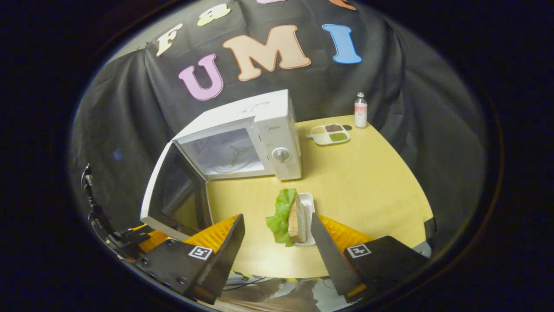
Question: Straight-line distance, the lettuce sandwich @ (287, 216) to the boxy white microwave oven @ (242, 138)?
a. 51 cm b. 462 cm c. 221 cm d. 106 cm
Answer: a

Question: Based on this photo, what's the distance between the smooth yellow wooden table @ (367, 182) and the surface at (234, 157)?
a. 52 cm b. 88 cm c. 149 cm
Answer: a

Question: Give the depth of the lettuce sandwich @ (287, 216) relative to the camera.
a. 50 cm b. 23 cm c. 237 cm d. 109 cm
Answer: b

